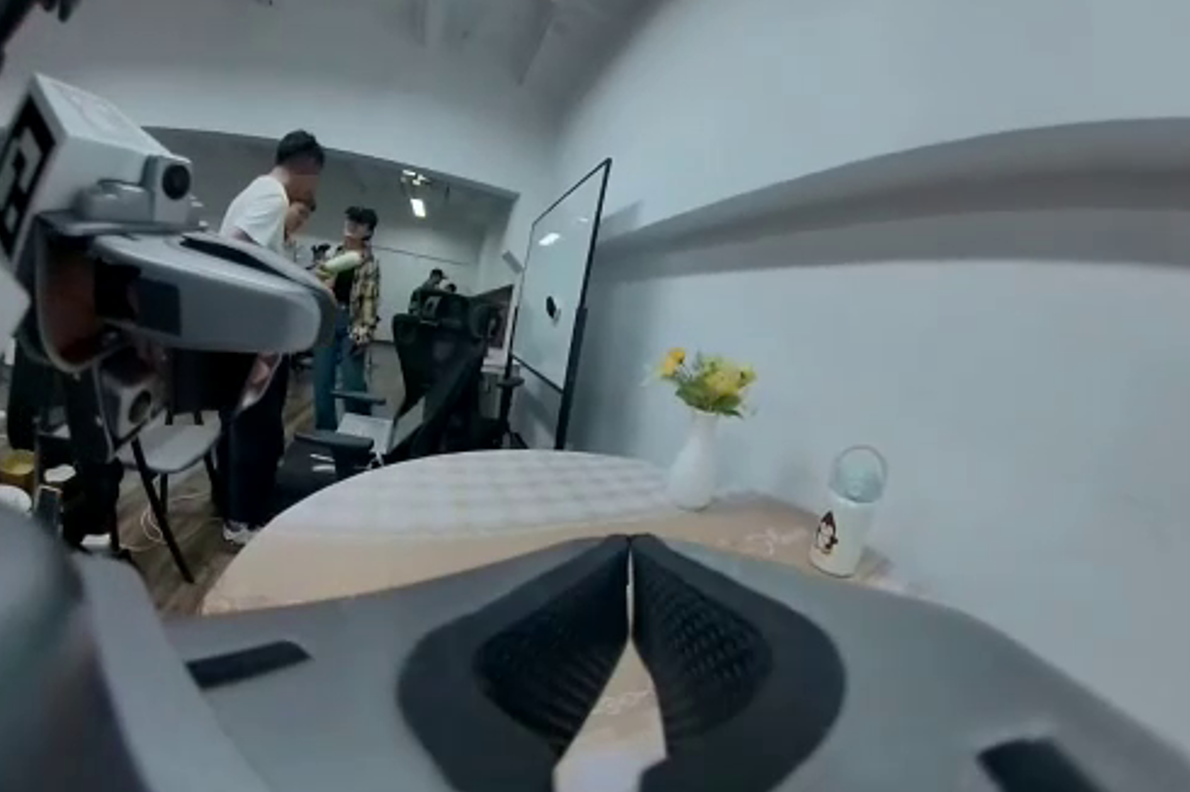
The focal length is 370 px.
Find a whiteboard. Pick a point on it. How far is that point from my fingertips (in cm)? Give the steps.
Where the fingertips would meet: at (605, 530), depth ~ 10.7 cm
Whiteboard: at (554, 283), depth ~ 170.9 cm
Forward = object depth - fingertip depth = 170.9 - 10.7 = 160.2 cm
Right of the fingertips ~ -34.2 cm
Down from the fingertips ~ -40.8 cm
Distance = sqrt(forward**2 + right**2 + down**2) = sqrt(160.2**2 + (-34.2)**2 + (-40.8)**2) = 168.8 cm
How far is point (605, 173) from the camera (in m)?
1.337
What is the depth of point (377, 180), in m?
4.585
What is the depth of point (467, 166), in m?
2.837
